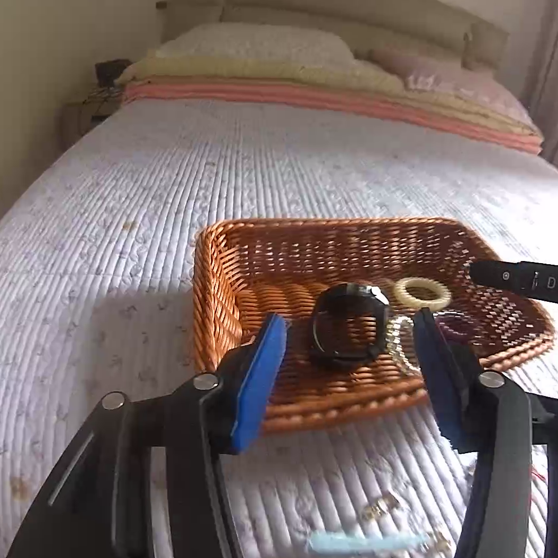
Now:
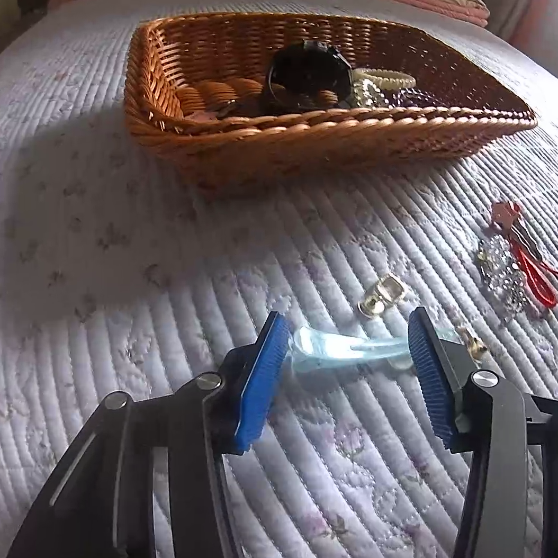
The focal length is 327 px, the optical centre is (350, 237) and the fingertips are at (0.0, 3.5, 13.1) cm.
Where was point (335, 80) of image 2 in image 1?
[374, 313]
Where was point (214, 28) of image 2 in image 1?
[271, 236]
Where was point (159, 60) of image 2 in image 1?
[221, 267]
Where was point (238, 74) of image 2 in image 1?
[292, 279]
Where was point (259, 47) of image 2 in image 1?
[311, 254]
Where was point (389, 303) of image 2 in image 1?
[384, 512]
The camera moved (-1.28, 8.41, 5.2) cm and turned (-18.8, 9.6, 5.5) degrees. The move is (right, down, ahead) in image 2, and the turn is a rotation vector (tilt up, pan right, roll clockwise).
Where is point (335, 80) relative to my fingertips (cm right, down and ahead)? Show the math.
In image 1: (374, 313)
Lens distortion: too large to triangulate
Depth by eye ≈ 20.5 cm
Right of the camera ≈ -1.0 cm
Down from the camera ≈ -10.8 cm
Offset = (right, down, depth) - fingertips = (-1.0, -10.8, 20.5) - (0.0, 3.5, 13.1) = (-1.0, -14.3, 7.4) cm
If I closed now, would that point be between the fingertips? no
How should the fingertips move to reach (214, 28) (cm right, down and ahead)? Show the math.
In image 1: (271, 236)
Lens distortion: too large to triangulate
Depth by eye ≈ 20.4 cm
Right of the camera ≈ -10.8 cm
Down from the camera ≈ -16.6 cm
Offset = (right, down, depth) - fingertips = (-10.8, -16.6, 20.4) - (0.0, 3.5, 13.1) = (-10.8, -20.1, 7.3) cm
If I closed now, would that point be between the fingertips? no
